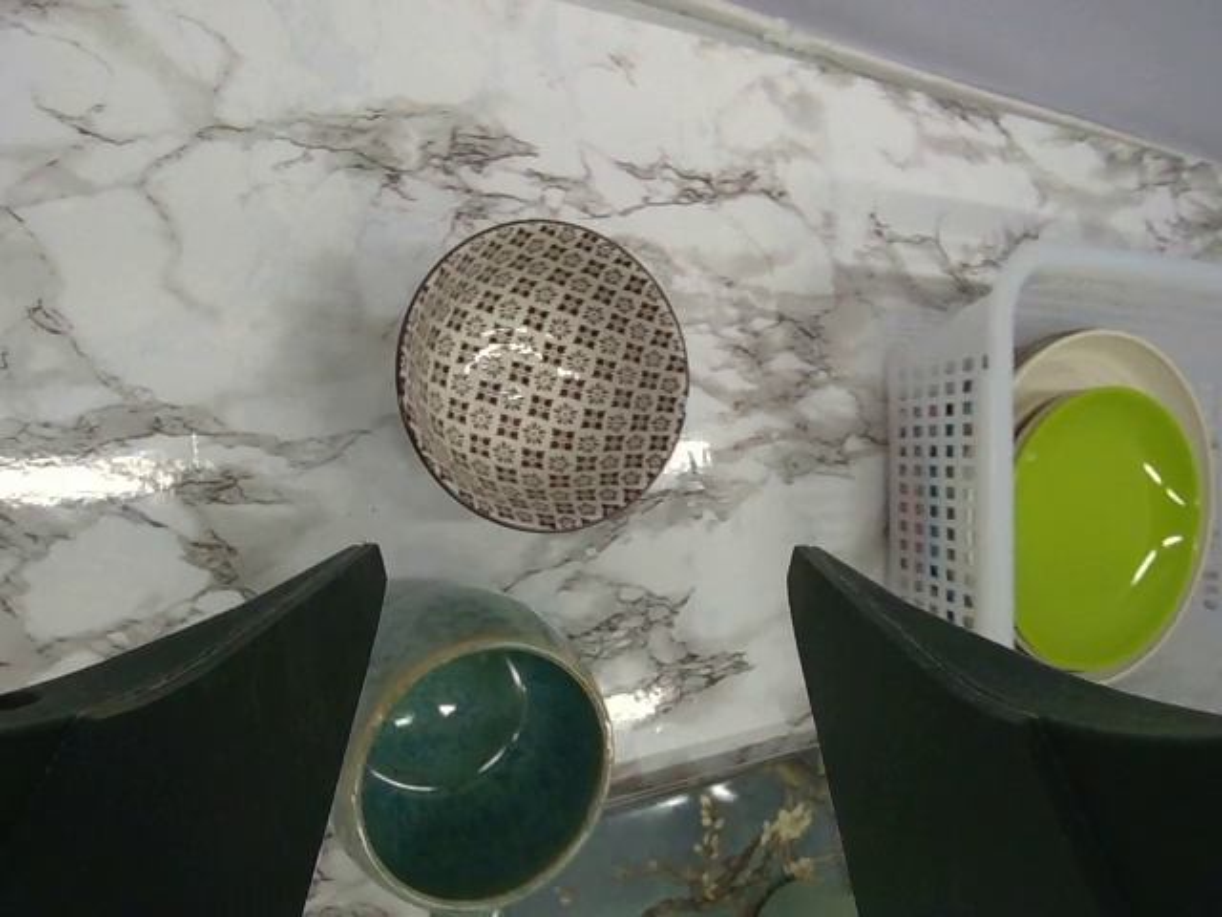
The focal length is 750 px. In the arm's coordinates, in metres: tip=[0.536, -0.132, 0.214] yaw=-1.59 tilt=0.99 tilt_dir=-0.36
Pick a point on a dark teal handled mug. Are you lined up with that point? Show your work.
Dark teal handled mug: pixel (478, 765)
Spot straight below the gripper: (402, 523)
Offset right in the picture ≈ 0.031 m
Offset up in the picture ≈ -0.104 m
Picture right, in the arm's axes = (cos(yaw), sin(yaw)) = (cos(-1.59), sin(-1.59)) = (-0.019, -1.000)
Picture up, in the arm's axes = (-sin(yaw), cos(yaw)) = (1.000, -0.019)
Move = offset right · picture right + offset up · picture up = 0.031 · (-0.019, -1.000) + (-0.104) · (1.000, -0.019) = (-0.105, -0.029) m
New position = tip + move = (0.536, -0.132) + (-0.105, -0.029) = (0.431, -0.161) m
Distance to move = √((-0.105)² + (-0.029)²) = 0.109 m
Lined up (within 0.02 m)? 0.109 ≥ 0.02, so no
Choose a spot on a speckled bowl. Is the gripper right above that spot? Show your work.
Speckled bowl: pixel (541, 342)
Spot straight below the gripper: (402, 523)
Offset right in the picture ≈ 0.057 m
Offset up in the picture ≈ 0.078 m
Picture right, in the arm's axes = (cos(yaw), sin(yaw)) = (cos(-1.59), sin(-1.59)) = (-0.019, -1.000)
Picture up, in the arm's axes = (-sin(yaw), cos(yaw)) = (1.000, -0.019)
Move = offset right · picture right + offset up · picture up = 0.057 · (-0.019, -1.000) + 0.078 · (1.000, -0.019) = (0.077, -0.058) m
New position = tip + move = (0.536, -0.132) + (0.077, -0.058) = (0.613, -0.190) m
Distance to move = √(0.077² + (-0.058)²) = 0.096 m
Lined up (within 0.02 m)? 0.096 ≥ 0.02, so no
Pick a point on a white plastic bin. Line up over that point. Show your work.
White plastic bin: pixel (951, 373)
Spot straight below the gripper: (402, 523)
Offset right in the picture ≈ 0.254 m
Offset up in the picture ≈ 0.072 m
Picture right, in the arm's axes = (cos(yaw), sin(yaw)) = (cos(-1.59), sin(-1.59)) = (-0.019, -1.000)
Picture up, in the arm's axes = (-sin(yaw), cos(yaw)) = (1.000, -0.019)
Move = offset right · picture right + offset up · picture up = 0.254 · (-0.019, -1.000) + 0.072 · (1.000, -0.019) = (0.067, -0.255) m
New position = tip + move = (0.536, -0.132) + (0.067, -0.255) = (0.603, -0.387) m
Distance to move = √(0.067² + (-0.255)²) = 0.264 m
Lined up before moving (within 0.02 m)? 0.264 ≥ 0.02, so no
